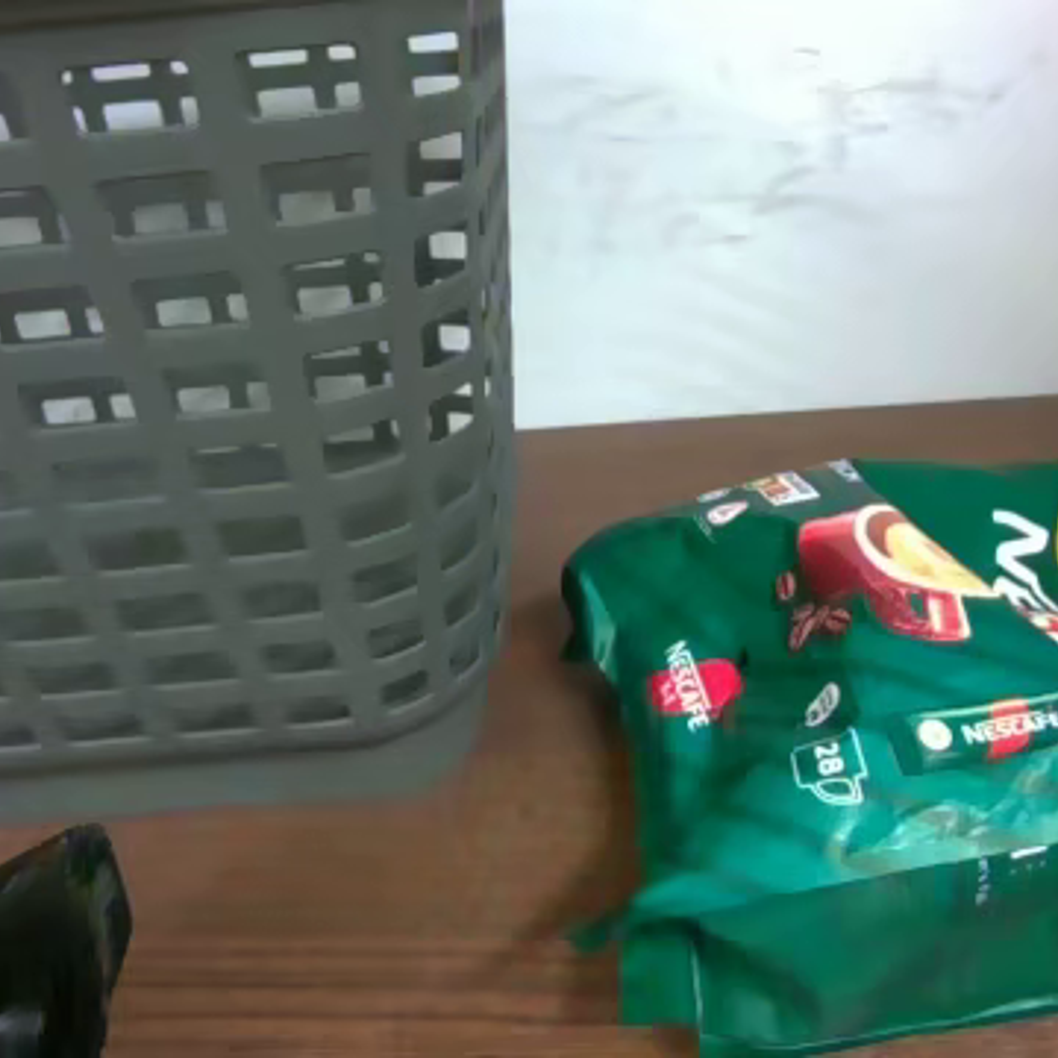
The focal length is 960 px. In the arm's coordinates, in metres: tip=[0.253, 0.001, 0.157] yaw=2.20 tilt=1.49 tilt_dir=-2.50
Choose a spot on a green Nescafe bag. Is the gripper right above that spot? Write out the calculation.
Green Nescafe bag: pixel (956, 747)
Where the gripper would land: below the image
Error right in the image ≈ 0.079 m
Error up in the image ≈ 0.109 m
Image right, in the arm's axes = (cos(yaw), sin(yaw)) = (cos(2.20), sin(2.20)) = (-0.589, 0.808)
Image up, in the arm's axes = (-sin(yaw), cos(yaw)) = (-0.808, -0.589)
Move = error right × image right + error up × image up = 0.079 × (-0.589, 0.808) + 0.109 × (-0.808, -0.589) = (-0.135, 0.000) m
Goal = tip + move = (0.253, 0.001) + (-0.135, 0.000) = (0.118, 0.001) m
Length of the move = √((-0.135)² + 0.000²) = 0.135 m
Lined up (within 0.02 m)? 0.135 ≥ 0.02, so no
